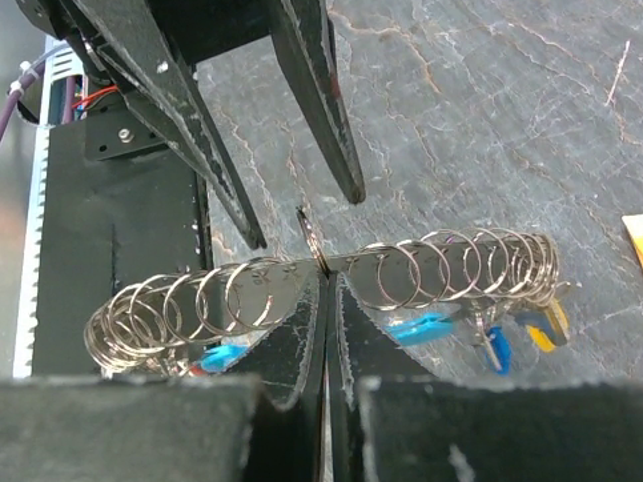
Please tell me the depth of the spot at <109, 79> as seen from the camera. 16.5 inches.
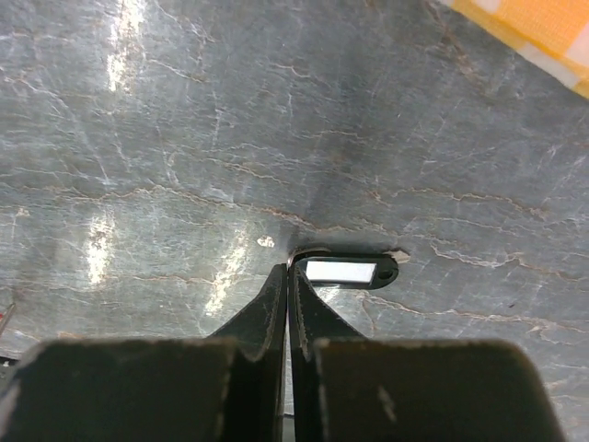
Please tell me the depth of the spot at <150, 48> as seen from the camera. 4.1 inches.
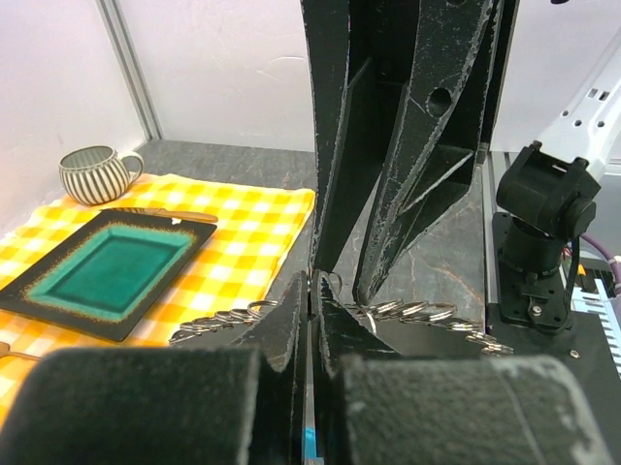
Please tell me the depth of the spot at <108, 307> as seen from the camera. 17.6 inches.
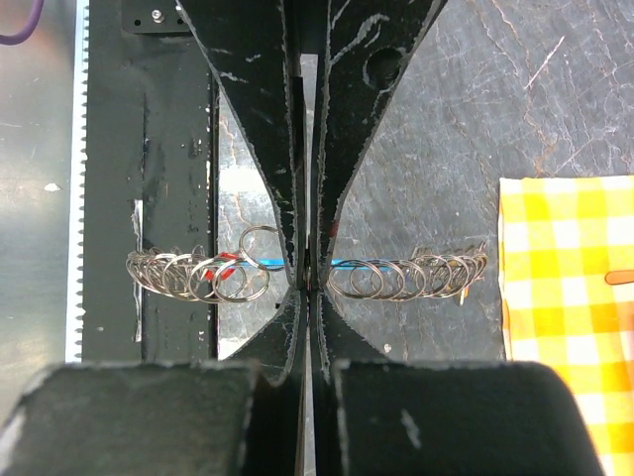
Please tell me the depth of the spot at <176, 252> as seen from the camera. 13.6 inches.
